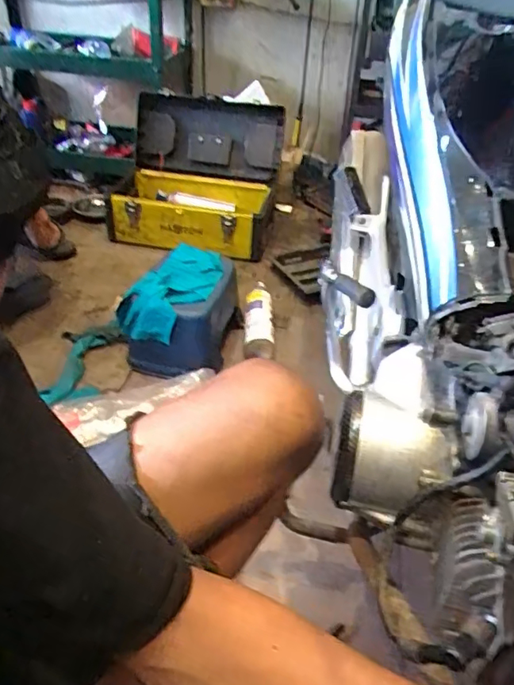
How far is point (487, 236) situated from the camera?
51.1 cm

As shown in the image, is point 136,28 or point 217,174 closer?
point 217,174

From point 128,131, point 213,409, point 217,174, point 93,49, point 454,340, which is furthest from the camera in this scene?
point 128,131

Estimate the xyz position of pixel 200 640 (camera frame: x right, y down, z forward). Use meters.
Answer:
(-0.035, 0.184, 0.334)

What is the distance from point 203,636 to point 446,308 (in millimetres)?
341

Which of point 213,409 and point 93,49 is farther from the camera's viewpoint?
point 93,49

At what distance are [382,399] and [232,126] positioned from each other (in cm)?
137.5

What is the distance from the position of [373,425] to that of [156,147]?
4.934 feet

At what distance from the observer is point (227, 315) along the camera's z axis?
1.225 m

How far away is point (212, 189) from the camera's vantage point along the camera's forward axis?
5.686 feet

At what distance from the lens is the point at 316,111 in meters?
2.064

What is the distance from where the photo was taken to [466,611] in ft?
1.435

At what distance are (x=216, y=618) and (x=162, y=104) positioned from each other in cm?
171.9

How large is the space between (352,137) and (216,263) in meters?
0.456

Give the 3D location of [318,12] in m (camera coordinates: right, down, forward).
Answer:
(0.212, -1.142, 1.868)

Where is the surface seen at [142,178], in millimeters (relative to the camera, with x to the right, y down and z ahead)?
(-380, -544, 1794)

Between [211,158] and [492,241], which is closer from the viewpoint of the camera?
[492,241]

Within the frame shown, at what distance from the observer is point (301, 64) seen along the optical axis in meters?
2.009

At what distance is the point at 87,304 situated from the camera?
1.430 meters

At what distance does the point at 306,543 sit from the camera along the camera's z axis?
0.848 m

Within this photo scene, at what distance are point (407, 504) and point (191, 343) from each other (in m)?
0.676

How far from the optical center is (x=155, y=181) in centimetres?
177.0

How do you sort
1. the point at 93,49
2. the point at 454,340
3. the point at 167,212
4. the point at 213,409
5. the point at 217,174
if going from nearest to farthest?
the point at 213,409
the point at 454,340
the point at 167,212
the point at 217,174
the point at 93,49
